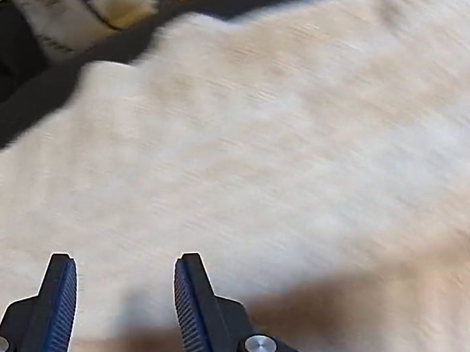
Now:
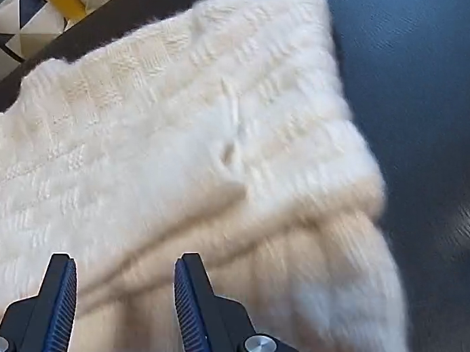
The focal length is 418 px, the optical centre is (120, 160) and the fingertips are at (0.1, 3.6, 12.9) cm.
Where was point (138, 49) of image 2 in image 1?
[321, 19]
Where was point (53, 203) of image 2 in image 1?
[206, 176]
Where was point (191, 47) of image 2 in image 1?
[388, 27]
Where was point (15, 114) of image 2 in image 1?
[155, 69]
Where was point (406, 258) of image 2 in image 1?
out of view
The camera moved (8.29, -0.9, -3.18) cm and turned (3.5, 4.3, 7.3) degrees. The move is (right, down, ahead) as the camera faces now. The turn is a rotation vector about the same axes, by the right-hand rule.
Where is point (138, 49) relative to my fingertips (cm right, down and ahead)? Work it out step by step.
Same point in image 1: (321, 19)
Lens distortion: too large to triangulate
Depth ≈ 26.8 cm
Right of the camera ≈ 1.1 cm
Down from the camera ≈ -7.3 cm
Offset = (right, down, depth) − fingertips = (1.1, -7.3, 26.8) − (0.1, 3.6, 12.9) = (1.0, -10.9, 13.9) cm
Is that point where the fingertips would close? no
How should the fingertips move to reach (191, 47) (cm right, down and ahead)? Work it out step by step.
Same point in image 1: (388, 27)
Lens distortion: too large to triangulate
Depth ≈ 23.7 cm
Right of the camera ≈ 4.2 cm
Down from the camera ≈ -6.6 cm
Offset = (right, down, depth) − fingertips = (4.2, -6.6, 23.7) − (0.1, 3.6, 12.9) = (4.1, -10.2, 10.8) cm
Is that point where the fingertips would close? no
